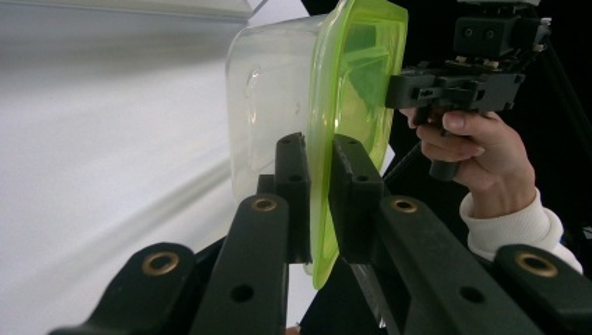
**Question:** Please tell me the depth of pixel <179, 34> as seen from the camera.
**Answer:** 275 millimeters.

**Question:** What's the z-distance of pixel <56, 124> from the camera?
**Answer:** 171 millimeters.

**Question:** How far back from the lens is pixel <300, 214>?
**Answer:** 84 millimeters.

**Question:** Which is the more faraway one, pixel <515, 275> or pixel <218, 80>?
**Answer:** Pixel <218, 80>.

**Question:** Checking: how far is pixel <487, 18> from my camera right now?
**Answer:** 252 millimeters.

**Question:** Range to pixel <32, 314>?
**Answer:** 132 millimeters.

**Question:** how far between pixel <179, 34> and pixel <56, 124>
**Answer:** 146 millimeters.

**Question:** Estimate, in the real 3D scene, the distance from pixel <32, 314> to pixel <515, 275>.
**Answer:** 180 millimeters.

